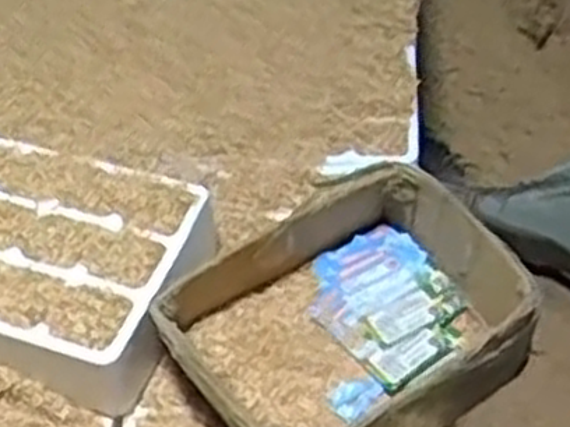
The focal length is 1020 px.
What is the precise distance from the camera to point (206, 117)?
39.54 inches

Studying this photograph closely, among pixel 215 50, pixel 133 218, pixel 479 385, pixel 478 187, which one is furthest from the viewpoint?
pixel 478 187

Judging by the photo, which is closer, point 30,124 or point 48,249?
point 48,249

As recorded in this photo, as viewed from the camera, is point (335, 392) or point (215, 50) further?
point (215, 50)

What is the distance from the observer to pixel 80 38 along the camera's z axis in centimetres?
110.3

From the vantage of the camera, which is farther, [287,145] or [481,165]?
[481,165]

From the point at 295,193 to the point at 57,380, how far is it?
0.275m

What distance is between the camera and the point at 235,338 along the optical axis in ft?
2.540

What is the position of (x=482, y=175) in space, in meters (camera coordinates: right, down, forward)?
(0.344, -0.067, 1.802)

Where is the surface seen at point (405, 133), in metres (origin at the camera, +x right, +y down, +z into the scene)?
(0.115, -0.077, 0.979)

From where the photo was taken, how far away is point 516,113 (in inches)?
70.46

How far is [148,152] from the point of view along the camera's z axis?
969mm

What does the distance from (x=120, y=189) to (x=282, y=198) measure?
15.7 centimetres

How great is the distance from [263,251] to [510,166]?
1071mm

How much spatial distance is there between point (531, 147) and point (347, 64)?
847 mm

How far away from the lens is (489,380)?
72.8 centimetres

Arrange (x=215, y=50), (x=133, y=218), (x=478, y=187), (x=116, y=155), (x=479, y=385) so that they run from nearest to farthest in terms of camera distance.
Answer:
(x=479, y=385) → (x=133, y=218) → (x=116, y=155) → (x=215, y=50) → (x=478, y=187)

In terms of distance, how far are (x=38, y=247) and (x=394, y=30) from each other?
0.471 metres

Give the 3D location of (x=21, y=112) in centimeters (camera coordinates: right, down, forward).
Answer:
(-26.3, -10.1, 101.0)

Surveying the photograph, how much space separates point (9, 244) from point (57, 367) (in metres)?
0.107

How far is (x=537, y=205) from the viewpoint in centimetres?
177.1

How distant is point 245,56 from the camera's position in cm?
106.9

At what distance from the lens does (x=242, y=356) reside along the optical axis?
76.4 centimetres
